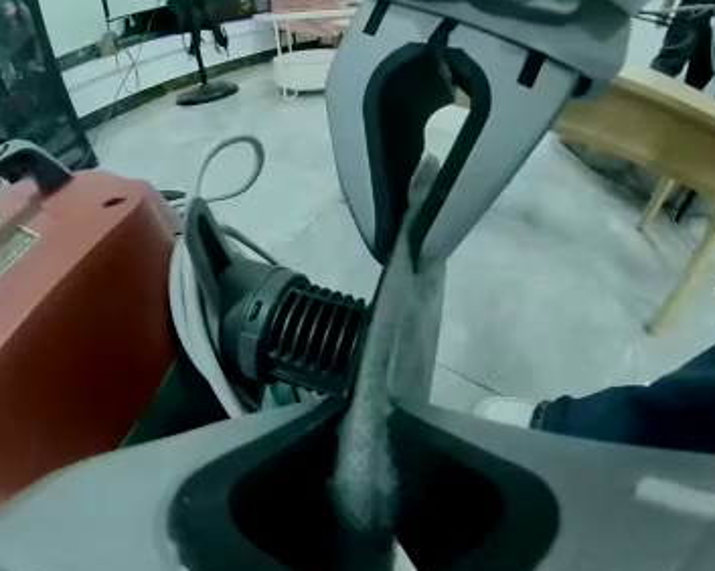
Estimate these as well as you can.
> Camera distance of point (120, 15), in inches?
around 50.5in
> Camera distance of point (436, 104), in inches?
around 6.5in
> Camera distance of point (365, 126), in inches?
around 4.6in
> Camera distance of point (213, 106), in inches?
around 57.9in
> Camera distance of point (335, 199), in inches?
around 34.0in
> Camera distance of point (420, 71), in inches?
around 4.7in
